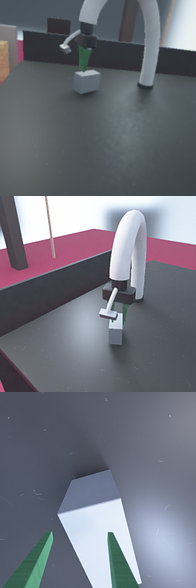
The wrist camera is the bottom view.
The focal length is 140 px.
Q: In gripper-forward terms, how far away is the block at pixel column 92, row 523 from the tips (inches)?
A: 0.8
